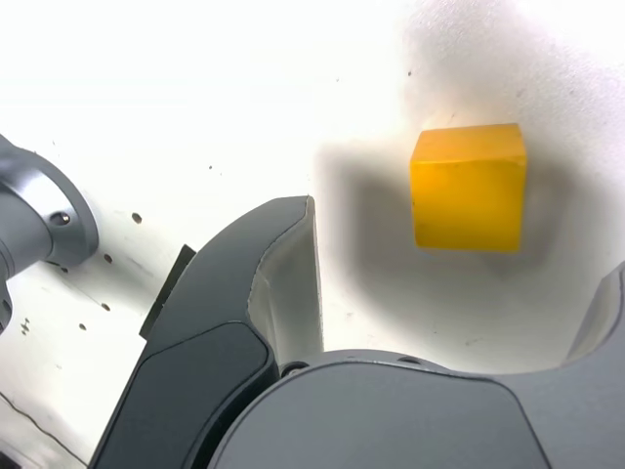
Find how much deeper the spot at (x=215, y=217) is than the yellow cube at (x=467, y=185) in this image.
about 10.9 cm

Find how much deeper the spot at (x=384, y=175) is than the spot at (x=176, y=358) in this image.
about 12.4 cm

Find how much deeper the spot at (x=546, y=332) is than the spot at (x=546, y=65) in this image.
about 6.1 cm

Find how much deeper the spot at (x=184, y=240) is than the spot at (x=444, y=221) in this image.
about 12.2 cm

